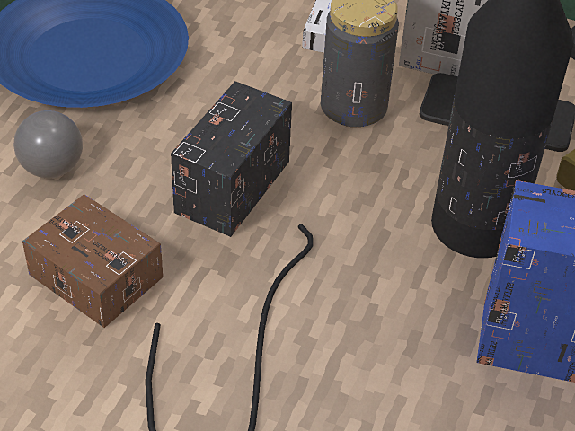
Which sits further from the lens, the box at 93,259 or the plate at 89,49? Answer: the plate
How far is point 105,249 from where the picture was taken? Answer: about 100.3 cm
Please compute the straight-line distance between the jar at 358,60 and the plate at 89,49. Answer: about 32.5 cm
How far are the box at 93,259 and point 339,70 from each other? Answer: about 32.5 cm
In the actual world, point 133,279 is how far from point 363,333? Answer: about 21.0 cm
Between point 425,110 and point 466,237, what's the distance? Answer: about 19.8 cm
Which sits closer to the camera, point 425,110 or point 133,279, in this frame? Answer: point 133,279
